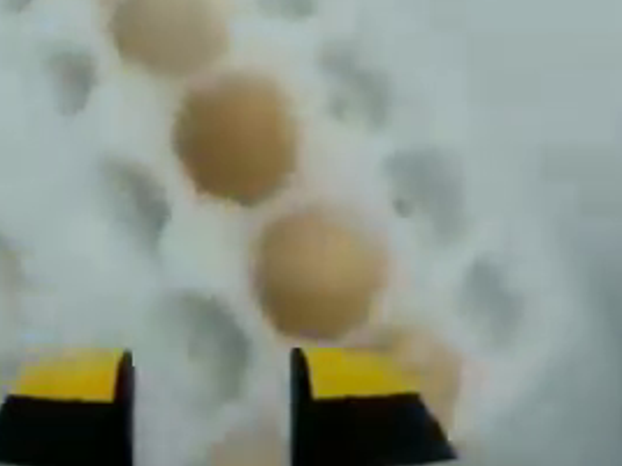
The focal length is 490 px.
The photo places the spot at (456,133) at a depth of 19.6 cm.
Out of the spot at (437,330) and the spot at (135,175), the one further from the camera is the spot at (437,330).
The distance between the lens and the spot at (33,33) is 14.0 cm.
